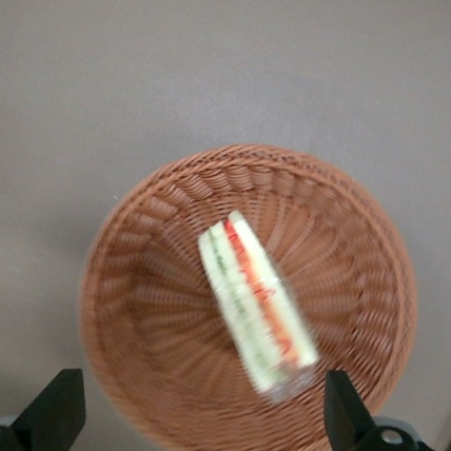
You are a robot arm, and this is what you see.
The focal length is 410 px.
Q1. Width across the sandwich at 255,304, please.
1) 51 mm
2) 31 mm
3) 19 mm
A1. 1

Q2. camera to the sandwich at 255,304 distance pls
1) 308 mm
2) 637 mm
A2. 1

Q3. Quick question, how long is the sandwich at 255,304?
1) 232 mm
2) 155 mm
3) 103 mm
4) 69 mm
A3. 2

